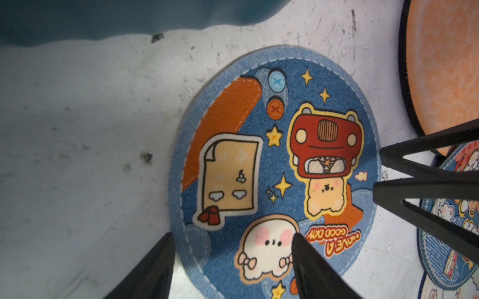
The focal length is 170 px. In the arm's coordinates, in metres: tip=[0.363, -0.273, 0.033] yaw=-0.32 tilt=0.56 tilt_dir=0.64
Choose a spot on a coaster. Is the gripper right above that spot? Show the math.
Coaster: pixel (275, 172)
Going straight down, the gripper lands at: (230, 232)
Gap right in the picture ≈ 0.031 m
Gap up in the picture ≈ 0.033 m
Picture right, in the arm's axes = (cos(yaw), sin(yaw)) = (cos(-0.32), sin(-0.32)) = (0.949, -0.315)
Picture up, in the arm's axes = (-sin(yaw), cos(yaw)) = (0.315, 0.949)
Move = gap right × picture right + gap up × picture up = 0.031 × (0.949, -0.315) + 0.033 × (0.315, 0.949) = (0.040, 0.022) m
Goal = tip + move = (0.363, -0.273) + (0.040, 0.022) = (0.403, -0.251) m
Distance to move = √(0.040² + 0.022²) = 0.046 m
Lined up (within 0.02 m)? 0.046 ≥ 0.02, so no
